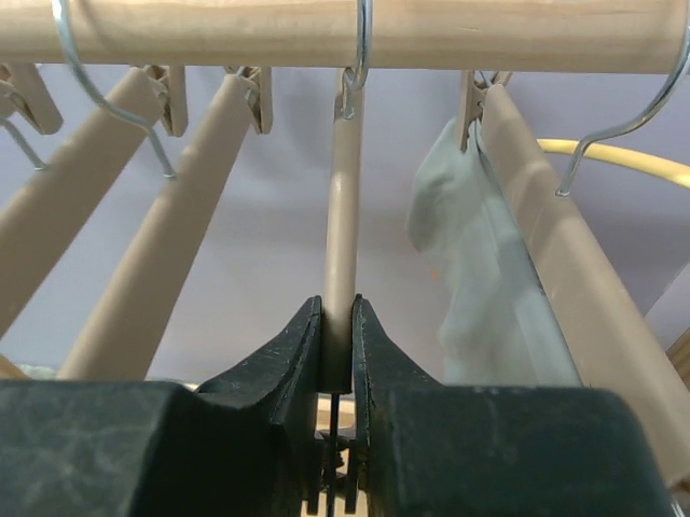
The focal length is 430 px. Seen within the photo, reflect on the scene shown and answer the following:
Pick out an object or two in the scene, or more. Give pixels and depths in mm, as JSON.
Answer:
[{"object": "rail", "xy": [216, 27], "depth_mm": 109}]

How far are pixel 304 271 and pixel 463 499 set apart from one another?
416 millimetres

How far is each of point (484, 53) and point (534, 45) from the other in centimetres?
1.2

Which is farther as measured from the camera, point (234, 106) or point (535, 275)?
point (234, 106)

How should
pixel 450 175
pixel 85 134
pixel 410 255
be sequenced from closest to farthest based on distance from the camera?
pixel 85 134, pixel 450 175, pixel 410 255

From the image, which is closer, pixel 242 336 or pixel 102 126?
pixel 102 126

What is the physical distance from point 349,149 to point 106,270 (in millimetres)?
444

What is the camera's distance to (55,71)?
0.311m

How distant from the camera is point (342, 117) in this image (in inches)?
6.11

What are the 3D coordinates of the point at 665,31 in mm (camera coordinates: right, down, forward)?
(71, -51, 96)

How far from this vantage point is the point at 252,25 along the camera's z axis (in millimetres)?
108

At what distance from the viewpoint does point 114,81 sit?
310 mm

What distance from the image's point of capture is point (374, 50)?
0.107 m

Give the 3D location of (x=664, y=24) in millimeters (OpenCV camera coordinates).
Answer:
(71, -53, 95)

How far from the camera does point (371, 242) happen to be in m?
0.399

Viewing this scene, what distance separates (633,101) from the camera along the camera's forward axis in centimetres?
28.3

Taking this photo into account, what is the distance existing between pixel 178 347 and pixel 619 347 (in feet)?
1.891

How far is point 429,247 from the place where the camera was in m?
0.357
